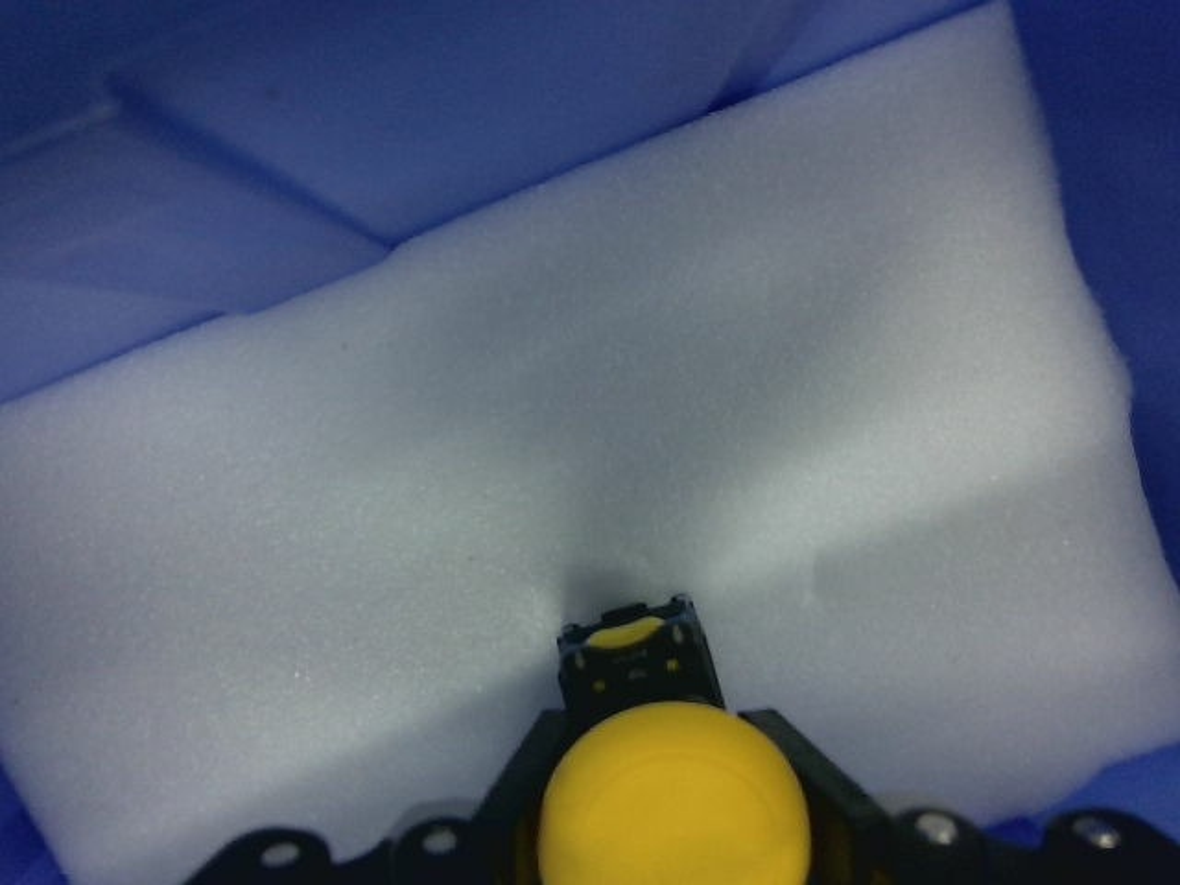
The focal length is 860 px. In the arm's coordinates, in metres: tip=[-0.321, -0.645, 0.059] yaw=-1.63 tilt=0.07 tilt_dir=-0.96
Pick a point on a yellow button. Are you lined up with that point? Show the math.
Yellow button: pixel (673, 793)
Spot straight below the gripper: (656, 751)
Offset right in the image ≈ -0.002 m
Offset up in the image ≈ 0.010 m, after correcting for the viewing angle (in raw pixels, the point is below the landing spot)
Image right, in the arm's axes = (cos(yaw), sin(yaw)) = (cos(-1.63), sin(-1.63)) = (-0.059, -0.998)
Image up, in the arm's axes = (-sin(yaw), cos(yaw)) = (0.998, -0.059)
Move = offset right × image right + offset up × image up = -0.002 × (-0.059, -0.998) + 0.010 × (0.998, -0.059) = (0.010, 0.001) m
New position = tip + move = (-0.321, -0.645) + (0.010, 0.001) = (-0.311, -0.644) m
Distance to move = √(0.010² + 0.001²) = 0.010 m
Lined up (within 0.02 m)? 0.010 < 0.02, so yes
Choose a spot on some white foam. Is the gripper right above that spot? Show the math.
White foam: pixel (780, 367)
Spot straight below the gripper: (656, 751)
Offset right in the image ≈ 0.033 m
Offset up in the image ≈ 0.071 m
Image right, in the arm's axes = (cos(yaw), sin(yaw)) = (cos(-1.63), sin(-1.63)) = (-0.059, -0.998)
Image up, in the arm's axes = (-sin(yaw), cos(yaw)) = (0.998, -0.059)
Move = offset right × image right + offset up × image up = 0.033 × (-0.059, -0.998) + 0.071 × (0.998, -0.059) = (0.069, -0.037) m
New position = tip + move = (-0.321, -0.645) + (0.069, -0.037) = (-0.252, -0.682) m
Distance to move = √(0.069² + (-0.037)²) = 0.078 m
Lined up (within 0.02 m)? 0.078 ≥ 0.02, so no
